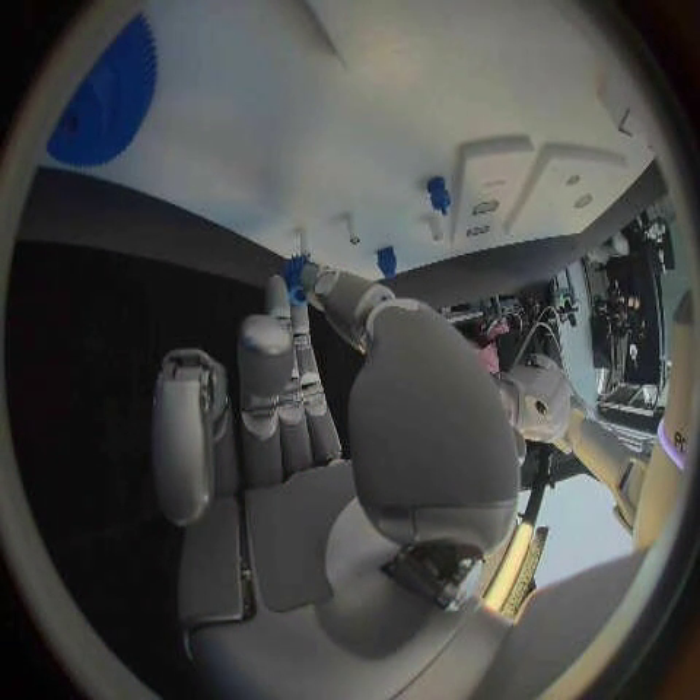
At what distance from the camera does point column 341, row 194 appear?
about 122 millimetres
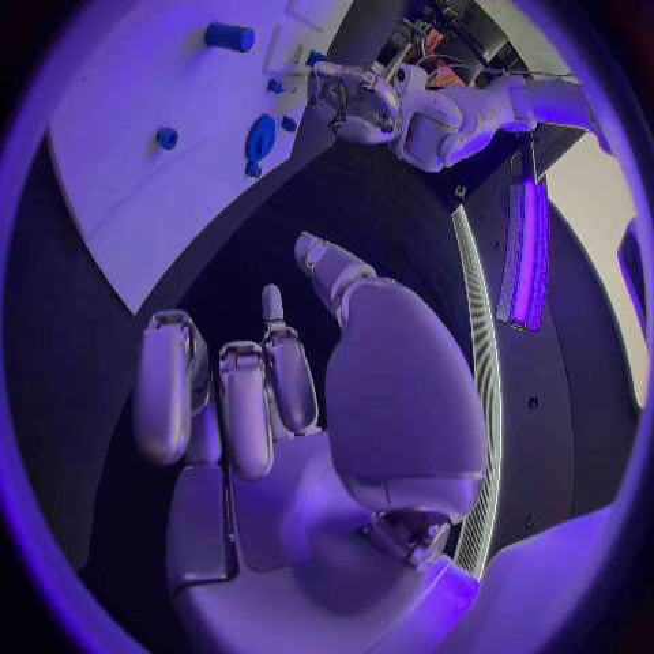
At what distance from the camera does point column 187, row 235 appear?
about 191 millimetres
